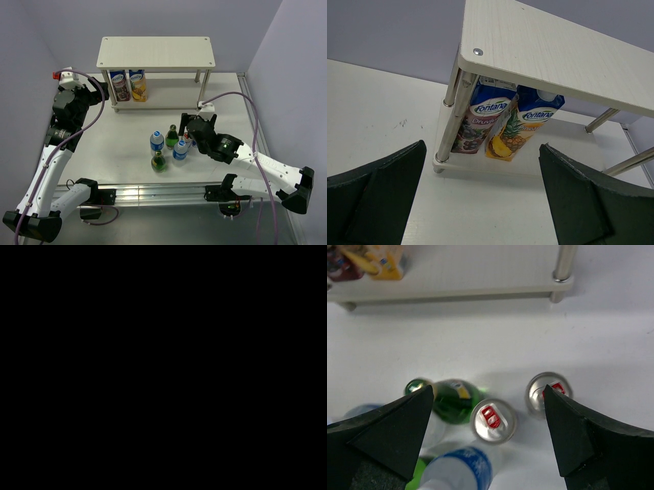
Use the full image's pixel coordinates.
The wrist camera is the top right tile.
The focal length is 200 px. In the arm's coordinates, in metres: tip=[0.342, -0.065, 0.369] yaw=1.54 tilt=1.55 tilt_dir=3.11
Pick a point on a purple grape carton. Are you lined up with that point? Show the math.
Purple grape carton: at (483, 120)
Where the gripper would land if it went straight down: (429, 231)
Gap right in the image ≈ 0.038 m
Gap up in the image ≈ 0.136 m
Image right, in the arm's axes = (cos(yaw), sin(yaw)) = (cos(1.54), sin(1.54)) = (0.031, 1.000)
Image up, in the arm's axes = (-sin(yaw), cos(yaw)) = (-1.000, 0.031)
Move = gap right × image right + gap up × image up = 0.038 × (0.031, 1.000) + 0.136 × (-1.000, 0.031) = (-0.135, 0.042) m
Target = tip + move = (0.342, -0.065) + (-0.135, 0.042) = (0.207, -0.023) m
Distance to move = √((-0.135)² + 0.042²) = 0.141 m
Lined up (within 0.02 m)? 0.141 ≥ 0.02, so no
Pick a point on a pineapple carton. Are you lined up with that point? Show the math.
Pineapple carton: at (524, 127)
Where the gripper would land if it went straight down: (429, 231)
Gap right in the image ≈ 0.118 m
Gap up in the image ≈ 0.144 m
Image right, in the arm's axes = (cos(yaw), sin(yaw)) = (cos(1.54), sin(1.54)) = (0.031, 1.000)
Image up, in the arm's axes = (-sin(yaw), cos(yaw)) = (-1.000, 0.031)
Move = gap right × image right + gap up × image up = 0.118 × (0.031, 1.000) + 0.144 × (-1.000, 0.031) = (-0.140, 0.122) m
Target = tip + move = (0.342, -0.065) + (-0.140, 0.122) = (0.202, 0.057) m
Distance to move = √((-0.140)² + 0.122²) = 0.186 m
Lined up (within 0.02 m)? 0.186 ≥ 0.02, so no
